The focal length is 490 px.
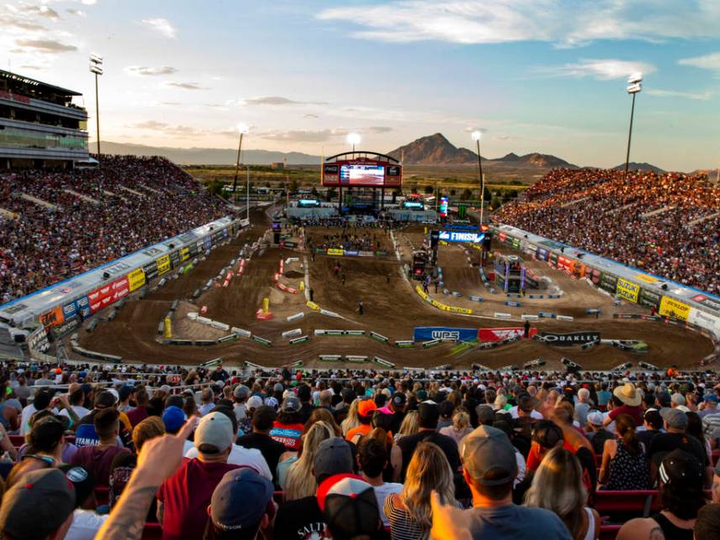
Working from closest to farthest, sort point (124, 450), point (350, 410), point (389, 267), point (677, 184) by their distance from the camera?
point (124, 450) → point (350, 410) → point (389, 267) → point (677, 184)

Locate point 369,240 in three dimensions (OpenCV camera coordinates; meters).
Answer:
(1.17, -3.70, 60.71)

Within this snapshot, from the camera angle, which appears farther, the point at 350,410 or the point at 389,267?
the point at 389,267

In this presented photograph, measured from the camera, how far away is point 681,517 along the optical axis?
3.61m

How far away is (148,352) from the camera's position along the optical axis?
26.9 metres

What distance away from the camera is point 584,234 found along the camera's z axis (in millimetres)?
55472

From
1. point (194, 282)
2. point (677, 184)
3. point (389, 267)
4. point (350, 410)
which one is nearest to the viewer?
point (350, 410)

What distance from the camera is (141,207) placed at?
183ft

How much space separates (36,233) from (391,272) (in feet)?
98.4

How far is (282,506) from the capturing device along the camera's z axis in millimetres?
3730

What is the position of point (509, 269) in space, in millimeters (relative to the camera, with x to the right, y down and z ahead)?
(12961, -33, 42188)

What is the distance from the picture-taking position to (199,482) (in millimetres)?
3701

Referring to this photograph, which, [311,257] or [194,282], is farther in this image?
[311,257]

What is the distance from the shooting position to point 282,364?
26.2 meters

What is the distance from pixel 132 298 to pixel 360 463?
3625 cm

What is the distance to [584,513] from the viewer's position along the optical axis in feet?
12.2

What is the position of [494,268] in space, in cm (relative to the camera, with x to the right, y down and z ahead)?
(1385, -13, 5015)

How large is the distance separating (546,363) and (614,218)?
37.5m

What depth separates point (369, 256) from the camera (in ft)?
180

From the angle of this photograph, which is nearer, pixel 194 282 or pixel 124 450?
pixel 124 450

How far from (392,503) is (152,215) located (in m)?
57.3

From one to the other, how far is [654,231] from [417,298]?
86.8 ft

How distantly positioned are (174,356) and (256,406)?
18877 mm
